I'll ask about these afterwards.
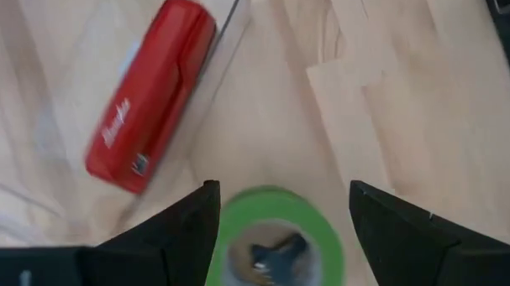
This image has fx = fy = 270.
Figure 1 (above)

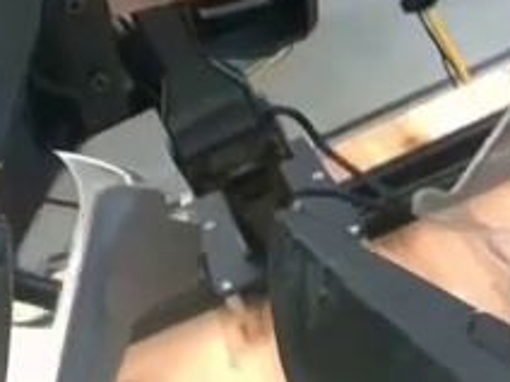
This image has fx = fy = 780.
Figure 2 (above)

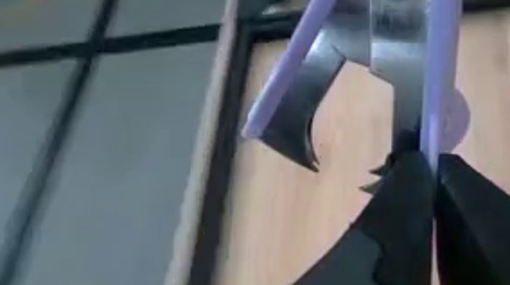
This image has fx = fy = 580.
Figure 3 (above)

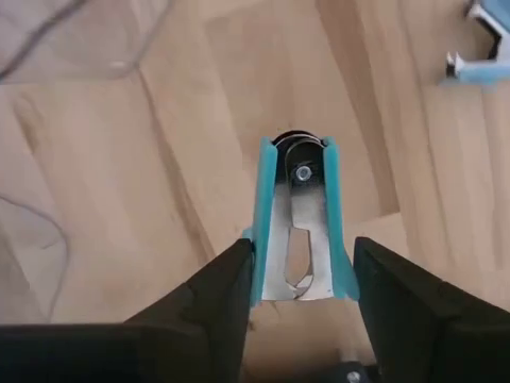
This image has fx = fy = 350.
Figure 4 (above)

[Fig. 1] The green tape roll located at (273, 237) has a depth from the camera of 266 millimeters.
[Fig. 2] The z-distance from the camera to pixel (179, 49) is 589 millimeters.
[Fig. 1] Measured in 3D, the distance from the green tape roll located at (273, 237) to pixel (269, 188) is 49 millimeters.
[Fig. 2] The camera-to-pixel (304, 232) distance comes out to 102 millimeters.
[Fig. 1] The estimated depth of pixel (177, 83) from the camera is 236 millimeters.
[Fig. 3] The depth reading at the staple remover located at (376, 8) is 98 millimeters.
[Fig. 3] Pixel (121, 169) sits 1733 millimeters from the camera.
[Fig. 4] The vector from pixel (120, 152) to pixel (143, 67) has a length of 58 millimeters.
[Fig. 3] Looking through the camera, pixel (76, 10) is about 2180 millimeters away.
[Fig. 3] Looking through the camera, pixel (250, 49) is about 590 millimeters away.
